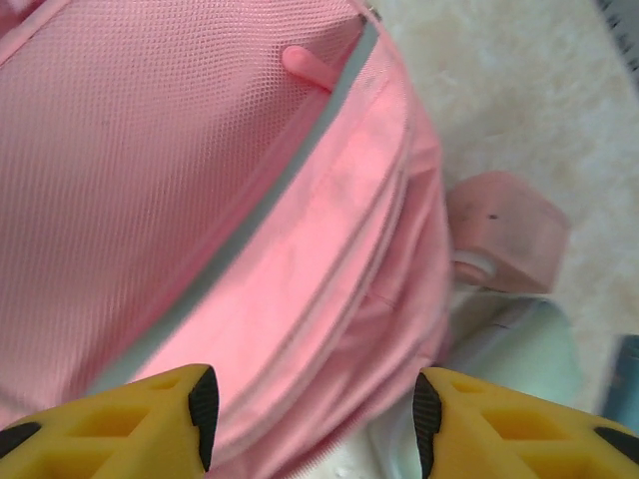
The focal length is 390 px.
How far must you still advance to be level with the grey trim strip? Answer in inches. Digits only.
1.1
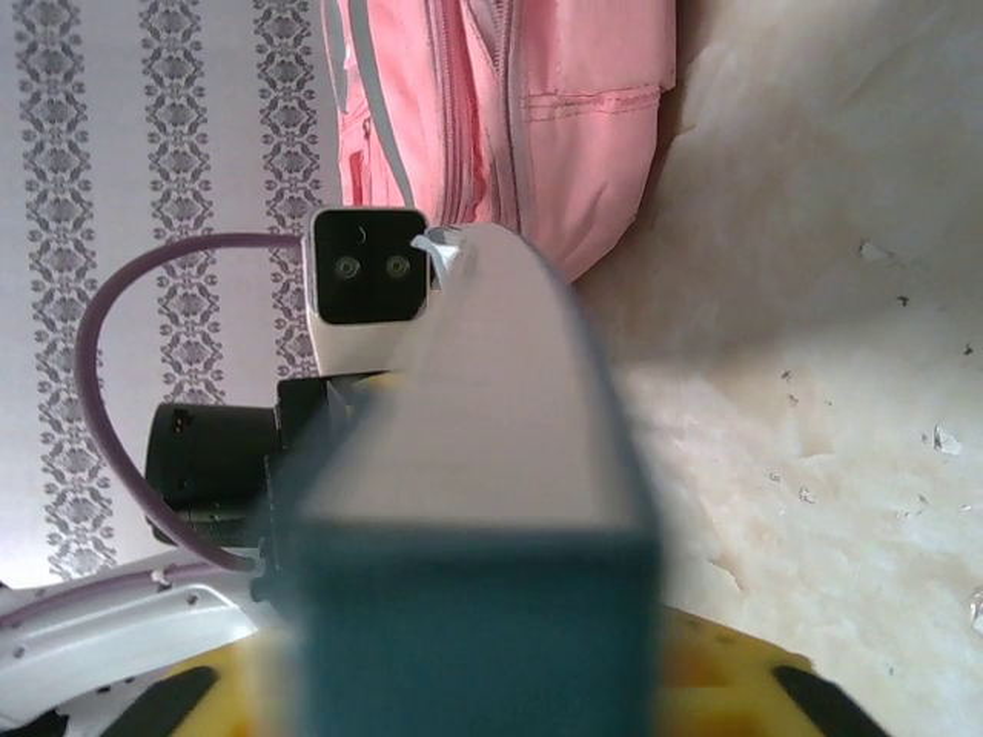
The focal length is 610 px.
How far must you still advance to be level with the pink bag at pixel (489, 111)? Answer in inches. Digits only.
7.8
